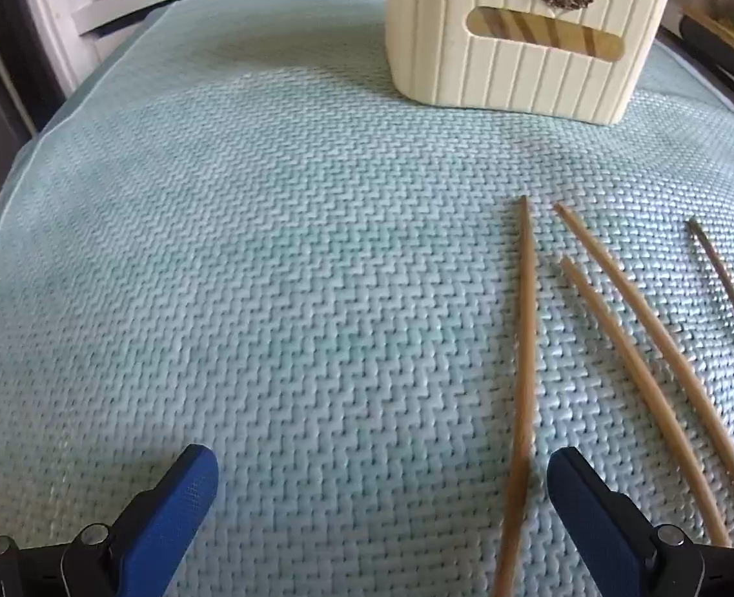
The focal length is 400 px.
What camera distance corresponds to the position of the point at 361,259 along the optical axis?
0.506 ft

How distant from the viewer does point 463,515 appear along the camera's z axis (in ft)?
0.335

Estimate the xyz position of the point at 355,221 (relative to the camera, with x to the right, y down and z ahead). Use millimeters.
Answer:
(-5, -32, 166)

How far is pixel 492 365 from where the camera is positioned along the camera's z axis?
129 mm

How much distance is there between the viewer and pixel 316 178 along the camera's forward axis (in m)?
0.181

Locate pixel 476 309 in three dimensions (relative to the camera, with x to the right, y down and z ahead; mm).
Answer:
(39, 4, 140)

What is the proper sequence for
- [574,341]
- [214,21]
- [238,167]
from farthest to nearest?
[214,21] → [238,167] → [574,341]

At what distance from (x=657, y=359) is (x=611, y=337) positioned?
23 mm

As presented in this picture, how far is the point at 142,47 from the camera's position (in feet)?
1.123

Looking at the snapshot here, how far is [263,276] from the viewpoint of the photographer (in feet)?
0.496

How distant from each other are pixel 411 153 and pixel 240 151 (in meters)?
0.090

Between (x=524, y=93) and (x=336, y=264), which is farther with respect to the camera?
(x=524, y=93)

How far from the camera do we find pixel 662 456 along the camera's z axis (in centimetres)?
10.5

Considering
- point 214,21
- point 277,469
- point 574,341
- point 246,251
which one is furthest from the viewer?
point 214,21

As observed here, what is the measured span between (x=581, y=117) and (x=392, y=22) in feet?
0.439

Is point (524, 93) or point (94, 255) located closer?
point (94, 255)

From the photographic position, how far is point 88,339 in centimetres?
13.9

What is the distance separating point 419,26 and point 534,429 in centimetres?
20.0

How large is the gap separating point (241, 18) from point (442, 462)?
468 mm

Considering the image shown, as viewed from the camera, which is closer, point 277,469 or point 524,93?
point 277,469

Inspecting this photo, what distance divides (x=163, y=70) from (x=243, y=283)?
10.88 inches

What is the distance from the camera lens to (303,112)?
217mm

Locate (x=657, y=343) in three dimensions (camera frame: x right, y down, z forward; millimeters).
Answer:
(109, 14, 120)
